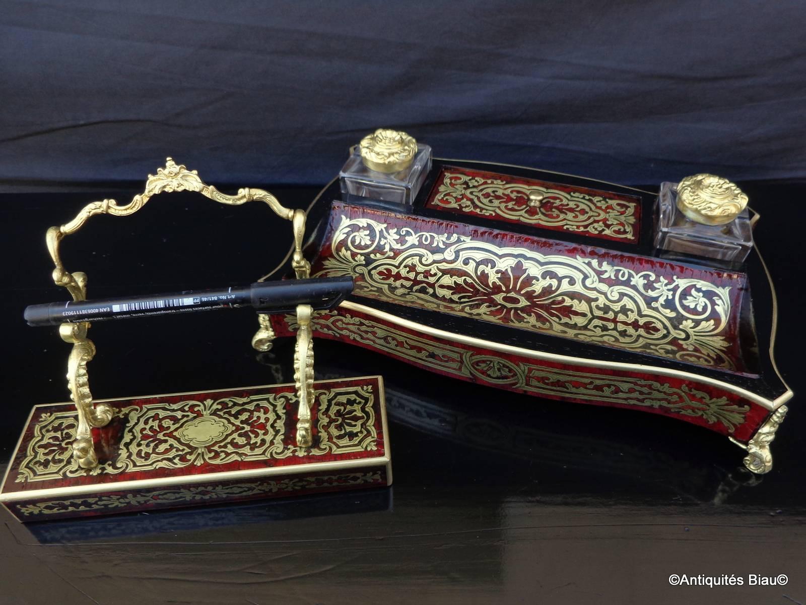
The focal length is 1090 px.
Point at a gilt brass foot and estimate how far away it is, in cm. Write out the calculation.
Location: (762, 443)
Endpoints: (750, 471), (781, 406)
Span in the image = √((781 − 750)² + (471 − 406)²) = 72 px
Physical span ≈ 3.5 cm
Distance from the camera = focal length × physical span / span in the image = 1090 × 3.5 / 72 = 53.0 cm
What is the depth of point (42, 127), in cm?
69.6
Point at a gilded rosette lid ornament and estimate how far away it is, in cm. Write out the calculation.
Location: (710, 199)
Endpoints: (677, 193), (746, 205)
Span in the image = √((746 − 677)² + (205 − 193)²) = 70 px
Physical span ≈ 3.6 cm
Distance from the camera = focal length × physical span / span in the image = 1090 × 3.6 / 70 = 56.1 cm
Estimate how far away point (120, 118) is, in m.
0.692
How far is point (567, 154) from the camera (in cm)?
71.0
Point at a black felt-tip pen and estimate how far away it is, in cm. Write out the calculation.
Location: (201, 302)
Endpoints: (24, 314), (350, 290)
Span in the image = √((350 − 24)² + (314 − 290)²) = 327 px
Physical span ≈ 14.7 cm
Distance from the camera = focal length × physical span / span in the image = 1090 × 14.7 / 327 = 49.0 cm
